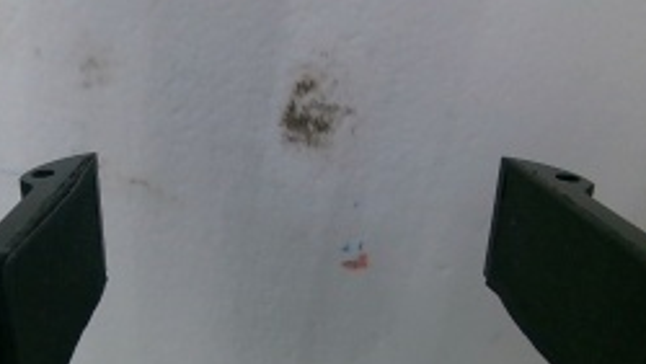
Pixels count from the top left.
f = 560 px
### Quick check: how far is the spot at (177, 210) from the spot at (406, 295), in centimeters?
The straight-line distance between the spot at (177, 210) and the spot at (406, 295) is 8.3 centimeters.

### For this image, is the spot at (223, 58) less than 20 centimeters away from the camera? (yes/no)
yes

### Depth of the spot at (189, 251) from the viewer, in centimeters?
The spot at (189, 251) lies at roughly 19.4 centimeters from the camera.

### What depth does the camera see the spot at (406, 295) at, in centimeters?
The camera depth at the spot at (406, 295) is 19.6 centimeters.

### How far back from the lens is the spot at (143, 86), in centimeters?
Along the camera's viewing axis, the spot at (143, 86) is 17.6 centimeters out.

